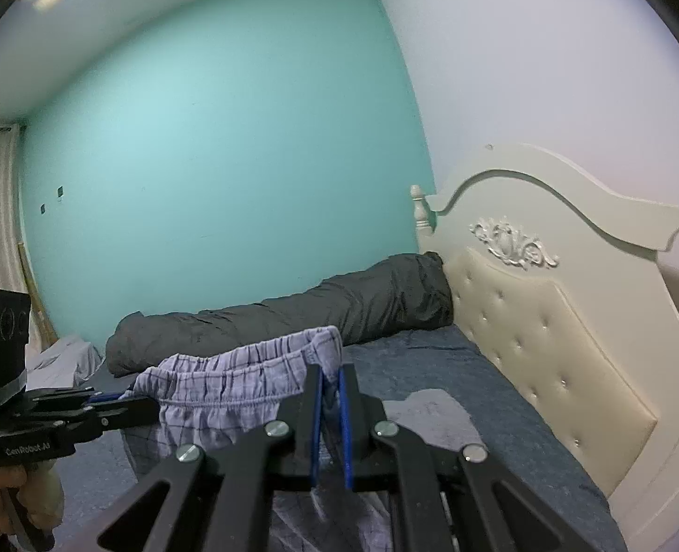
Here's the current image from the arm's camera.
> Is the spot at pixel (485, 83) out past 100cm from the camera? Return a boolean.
false
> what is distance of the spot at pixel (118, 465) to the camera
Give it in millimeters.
The spot at pixel (118, 465) sits about 563mm away.
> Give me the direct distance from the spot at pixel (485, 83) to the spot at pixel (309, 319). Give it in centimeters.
Around 106.9cm, point to point.
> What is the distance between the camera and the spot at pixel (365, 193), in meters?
It's roughly 1.312m from the lens.
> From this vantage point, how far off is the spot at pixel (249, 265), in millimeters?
Depth: 1369mm.
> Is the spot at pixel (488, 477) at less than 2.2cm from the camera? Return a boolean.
false
